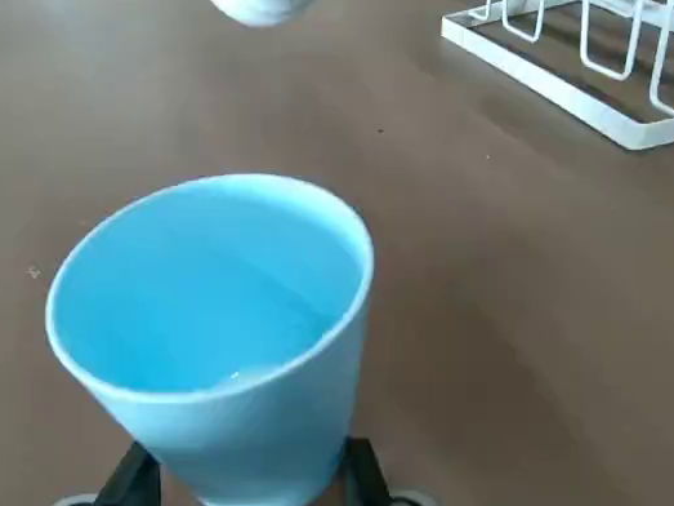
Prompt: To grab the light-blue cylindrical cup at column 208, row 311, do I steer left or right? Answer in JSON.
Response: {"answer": "left"}

